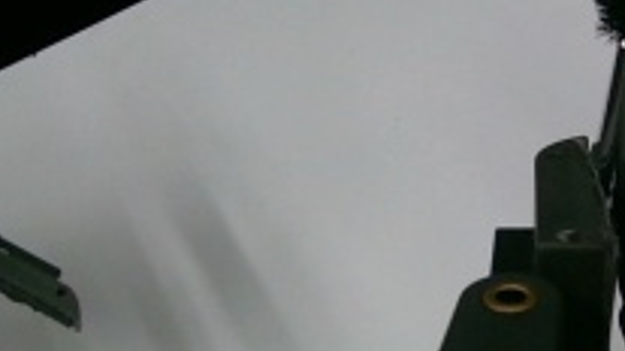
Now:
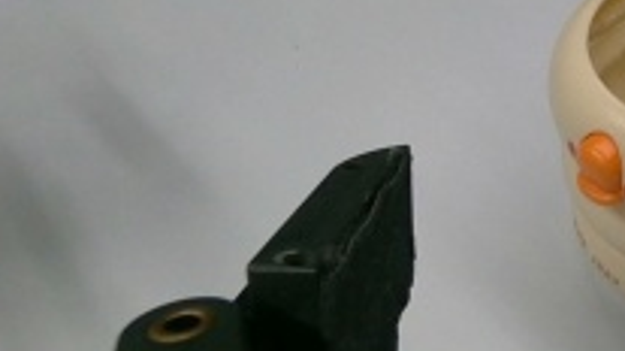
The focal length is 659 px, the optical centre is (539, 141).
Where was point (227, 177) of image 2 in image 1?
[337, 249]
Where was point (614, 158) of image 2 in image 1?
out of view
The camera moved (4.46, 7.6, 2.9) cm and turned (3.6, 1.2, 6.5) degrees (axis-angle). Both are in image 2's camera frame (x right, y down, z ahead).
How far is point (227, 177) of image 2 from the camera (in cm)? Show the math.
In image 1: (337, 249)
Lens distortion: small
Without the rotation = (337, 249) rotated by (-3.6, -1.2, -6.5) degrees = (335, 316)
Shift in y = 316 - 177 = 139 px
Pixels from centre = 316 - 141 = 175 px
Depth = (focal length * move down - pixels from centre * move ahead) / shift = (659 * 7.6 - 175 * 2.9) / 139 = (5008.4 - 507.5) / 139 = 4500.9 / 139 = 32.4 cm
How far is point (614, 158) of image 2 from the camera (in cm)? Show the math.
In image 1: out of view, so can't triangulate
Depth: about 17.5 cm
